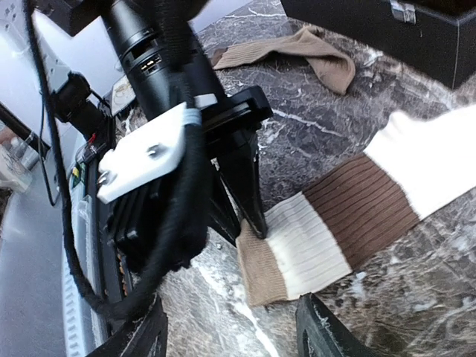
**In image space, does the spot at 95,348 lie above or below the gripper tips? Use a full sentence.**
The spot at 95,348 appears below the gripper tips in the image.

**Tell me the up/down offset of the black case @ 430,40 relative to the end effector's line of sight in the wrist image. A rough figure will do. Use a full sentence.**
In the wrist view, the vertical jog that puts the tool tip in line with the black case @ 430,40 is 0.13 m up.

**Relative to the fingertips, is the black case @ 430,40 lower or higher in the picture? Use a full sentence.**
In the picture, the black case @ 430,40 appears higher than the fingertips.

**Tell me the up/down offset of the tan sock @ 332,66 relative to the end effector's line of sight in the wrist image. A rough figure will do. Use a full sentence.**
The gripper's vertical error to the tan sock @ 332,66, expressed in its own frame, is 0.09 m up.

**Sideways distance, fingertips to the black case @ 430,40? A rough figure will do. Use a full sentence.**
The left-right offset of the black case @ 430,40 with respect to the end effector is 0.19 m right.

